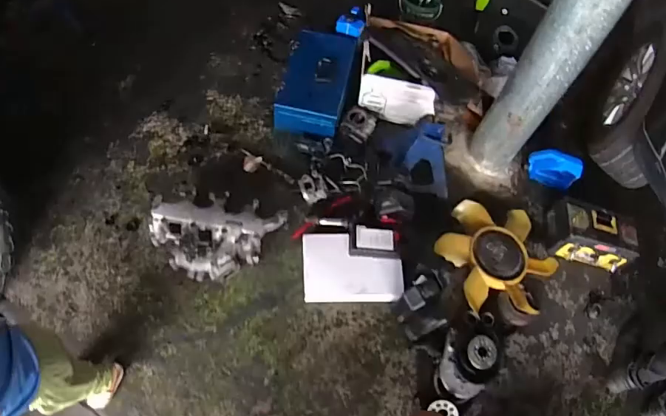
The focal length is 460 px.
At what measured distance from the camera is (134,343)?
128.5 cm

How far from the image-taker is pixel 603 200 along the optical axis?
156.0 centimetres

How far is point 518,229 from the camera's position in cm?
154.8

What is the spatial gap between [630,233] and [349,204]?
1.123 meters

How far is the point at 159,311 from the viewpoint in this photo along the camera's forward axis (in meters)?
1.349

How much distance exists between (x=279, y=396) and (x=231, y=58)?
1.366 meters

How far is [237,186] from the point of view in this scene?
58.82 inches

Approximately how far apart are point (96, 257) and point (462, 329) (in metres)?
1.243

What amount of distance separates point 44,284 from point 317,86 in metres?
1.223

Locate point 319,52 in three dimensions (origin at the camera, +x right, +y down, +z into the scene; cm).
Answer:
(-3.1, -60.8, 169.9)

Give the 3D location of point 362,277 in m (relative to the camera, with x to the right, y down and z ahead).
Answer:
(0.093, 0.216, 1.422)

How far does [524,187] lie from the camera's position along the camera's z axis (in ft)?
5.746

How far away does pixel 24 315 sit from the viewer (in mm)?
1284

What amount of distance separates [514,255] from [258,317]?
2.863 feet

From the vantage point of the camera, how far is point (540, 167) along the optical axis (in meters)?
1.687

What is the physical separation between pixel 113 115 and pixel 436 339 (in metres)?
1.544

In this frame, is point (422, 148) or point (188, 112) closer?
point (422, 148)

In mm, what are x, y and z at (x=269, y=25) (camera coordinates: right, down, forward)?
(-250, -853, 1973)

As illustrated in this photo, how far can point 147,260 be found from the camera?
141.5cm

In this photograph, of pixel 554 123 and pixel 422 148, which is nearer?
pixel 422 148
